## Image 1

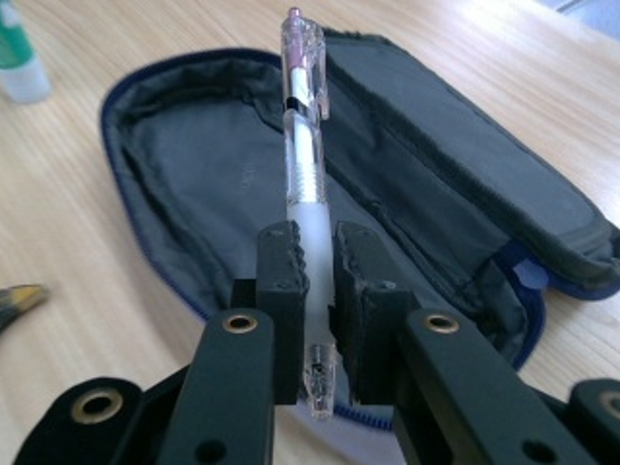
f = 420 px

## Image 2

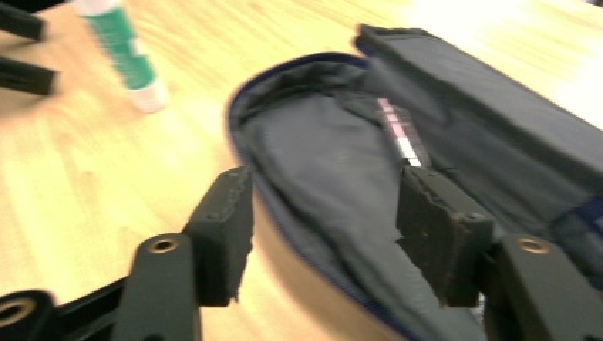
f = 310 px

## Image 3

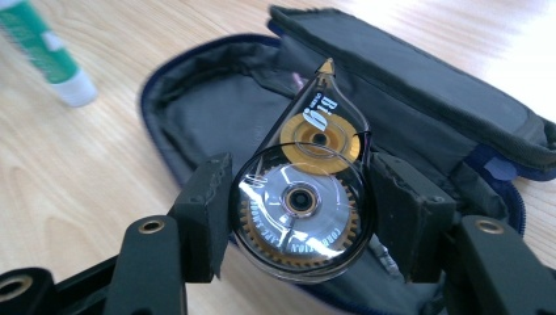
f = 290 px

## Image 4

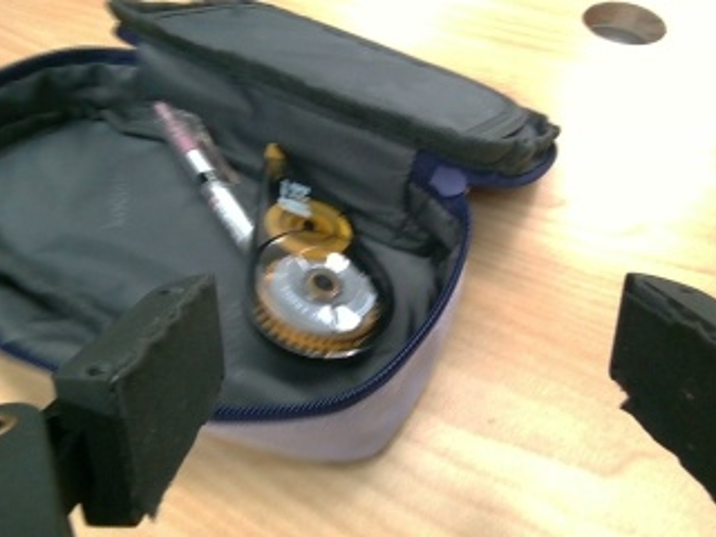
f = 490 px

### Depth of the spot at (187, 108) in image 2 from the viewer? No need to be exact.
25 cm.

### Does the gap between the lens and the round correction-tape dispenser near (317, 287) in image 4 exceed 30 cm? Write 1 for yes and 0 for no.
0

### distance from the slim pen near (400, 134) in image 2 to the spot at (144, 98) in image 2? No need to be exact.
19 cm.

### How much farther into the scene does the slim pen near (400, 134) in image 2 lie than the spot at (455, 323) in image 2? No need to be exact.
5 cm.

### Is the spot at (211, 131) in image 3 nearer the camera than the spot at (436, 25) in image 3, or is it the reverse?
The spot at (211, 131) in image 3.

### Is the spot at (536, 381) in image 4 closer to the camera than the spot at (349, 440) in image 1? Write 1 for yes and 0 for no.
0

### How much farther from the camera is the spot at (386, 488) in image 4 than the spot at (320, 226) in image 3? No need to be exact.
7 cm.

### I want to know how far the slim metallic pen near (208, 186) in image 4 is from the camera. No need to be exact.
20 cm.

